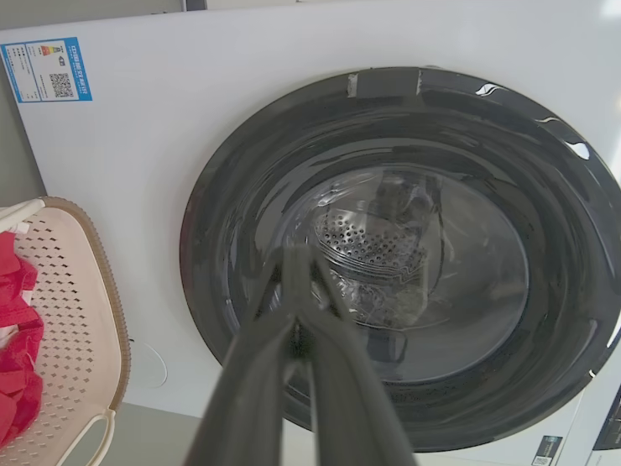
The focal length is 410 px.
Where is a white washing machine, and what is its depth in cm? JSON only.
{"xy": [524, 149], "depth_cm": 36.4}
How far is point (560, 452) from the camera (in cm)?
58.1
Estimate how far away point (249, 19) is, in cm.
39.0
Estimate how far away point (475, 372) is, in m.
0.498
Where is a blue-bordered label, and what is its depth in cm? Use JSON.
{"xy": [43, 63], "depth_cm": 44.7}
